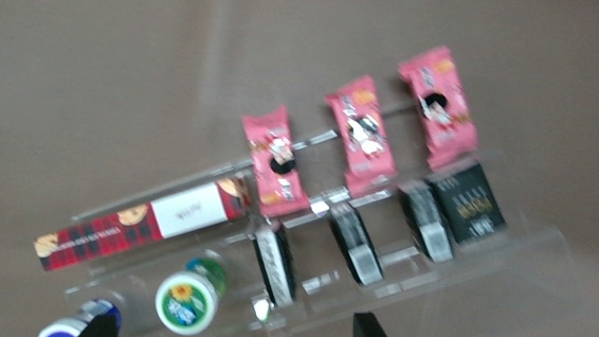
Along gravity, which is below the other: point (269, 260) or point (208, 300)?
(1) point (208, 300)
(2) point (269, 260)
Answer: (2)
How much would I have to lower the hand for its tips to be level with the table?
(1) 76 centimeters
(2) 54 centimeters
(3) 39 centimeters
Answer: (3)
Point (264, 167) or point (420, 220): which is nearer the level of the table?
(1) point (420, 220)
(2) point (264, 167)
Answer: (2)
